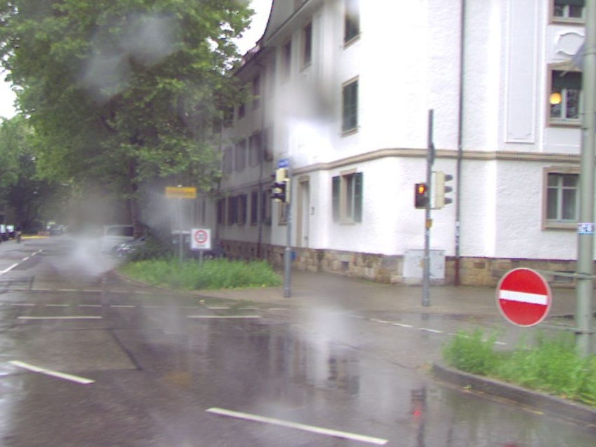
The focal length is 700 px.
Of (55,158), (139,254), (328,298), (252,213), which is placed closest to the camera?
(328,298)

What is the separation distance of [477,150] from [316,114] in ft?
22.2

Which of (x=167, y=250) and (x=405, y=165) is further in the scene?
(x=167, y=250)

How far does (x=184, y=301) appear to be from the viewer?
20112mm

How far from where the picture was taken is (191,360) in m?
20.5

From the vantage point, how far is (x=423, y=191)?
17.5m

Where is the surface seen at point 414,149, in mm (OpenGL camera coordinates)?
(3300, 2075, -21493)

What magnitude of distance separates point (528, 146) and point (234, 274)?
9.38 meters

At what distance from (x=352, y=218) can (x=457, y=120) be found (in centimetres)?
444

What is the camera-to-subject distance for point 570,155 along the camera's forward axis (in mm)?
22662

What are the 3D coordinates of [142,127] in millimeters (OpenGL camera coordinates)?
(-5748, 3457, -25450)

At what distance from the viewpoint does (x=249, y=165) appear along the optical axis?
38.1 meters

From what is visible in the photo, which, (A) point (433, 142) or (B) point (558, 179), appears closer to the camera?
(A) point (433, 142)

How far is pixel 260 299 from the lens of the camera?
58.0 feet

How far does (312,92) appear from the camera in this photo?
2714 centimetres

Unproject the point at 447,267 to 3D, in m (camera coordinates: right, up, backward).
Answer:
(4.17, -1.22, -21.42)

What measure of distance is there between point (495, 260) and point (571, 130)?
4.33m

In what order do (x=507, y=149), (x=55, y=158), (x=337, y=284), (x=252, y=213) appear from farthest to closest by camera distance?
(x=55, y=158) → (x=252, y=213) → (x=507, y=149) → (x=337, y=284)

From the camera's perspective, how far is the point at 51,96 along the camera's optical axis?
3389 centimetres

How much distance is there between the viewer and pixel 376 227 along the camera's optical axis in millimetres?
22266

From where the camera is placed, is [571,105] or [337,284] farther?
[571,105]

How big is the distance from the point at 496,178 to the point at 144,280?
1097 centimetres

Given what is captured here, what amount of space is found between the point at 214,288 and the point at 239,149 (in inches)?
845
